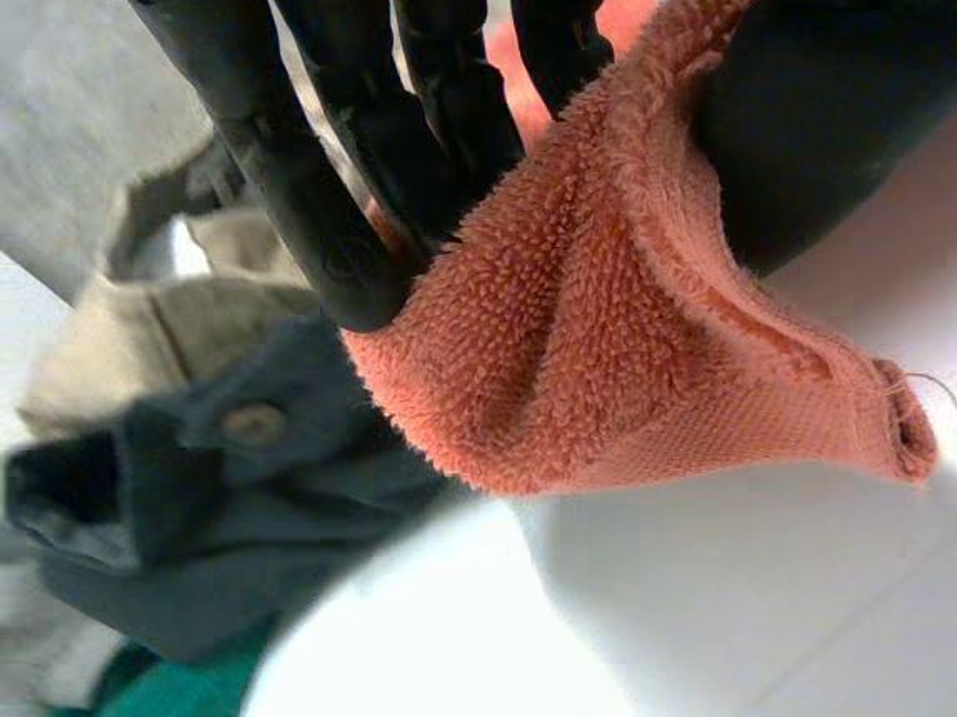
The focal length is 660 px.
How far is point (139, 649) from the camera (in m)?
0.262
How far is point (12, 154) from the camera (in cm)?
53.9
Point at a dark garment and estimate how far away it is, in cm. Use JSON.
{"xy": [190, 517], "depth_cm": 24.6}
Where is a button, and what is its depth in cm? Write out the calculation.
Pixel: (257, 424)
Endpoints: (222, 425), (285, 425)
Size in pixels = 285 - 222 = 63 px
True size ≈ 1.9 cm
Distance = focal length × true size / size in pixels = 660 × 1.9 / 63 = 19.9 cm
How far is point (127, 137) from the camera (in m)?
0.554
